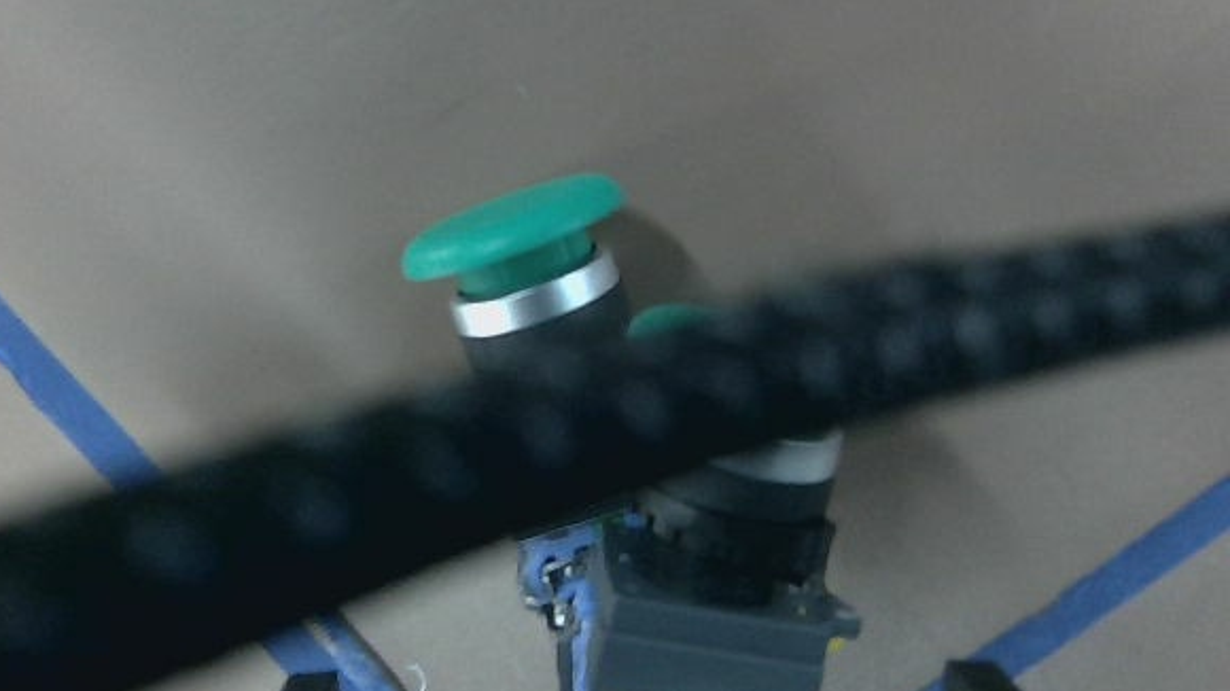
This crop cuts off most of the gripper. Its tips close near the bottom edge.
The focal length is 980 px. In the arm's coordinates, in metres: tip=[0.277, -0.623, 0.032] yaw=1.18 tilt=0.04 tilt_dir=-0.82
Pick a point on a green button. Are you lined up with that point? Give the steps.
Green button: at (524, 238)
Going straight down, the gripper lands at: (633, 689)
Error right in the image ~ -0.016 m
Error up in the image ~ 0.072 m
Image right, in the arm's axes = (cos(yaw), sin(yaw)) = (cos(1.18), sin(1.18)) = (0.381, 0.925)
Image up, in the arm's axes = (-sin(yaw), cos(yaw)) = (-0.925, 0.381)
Move = error right * image right + error up * image up = -0.016 * (0.381, 0.925) + 0.072 * (-0.925, 0.381) = (-0.073, 0.013) m
New position = tip + move = (0.277, -0.623) + (-0.073, 0.013) = (0.204, -0.610) m
Distance to move = sqrt((-0.073)**2 + 0.013**2) = 0.074 m
Lined up (within 0.02 m)? 0.074 >= 0.02, so no
